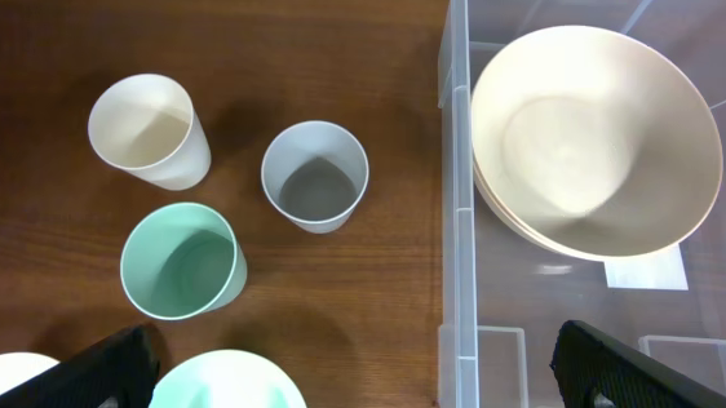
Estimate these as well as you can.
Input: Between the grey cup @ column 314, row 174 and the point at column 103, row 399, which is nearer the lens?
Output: Pretty sure it's the point at column 103, row 399.
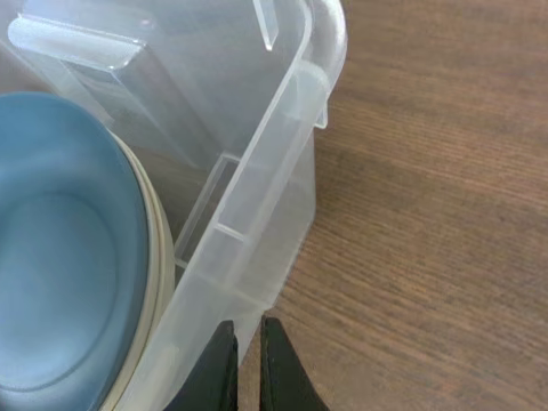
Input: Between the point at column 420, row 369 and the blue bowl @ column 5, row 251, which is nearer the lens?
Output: Pretty sure it's the point at column 420, row 369.
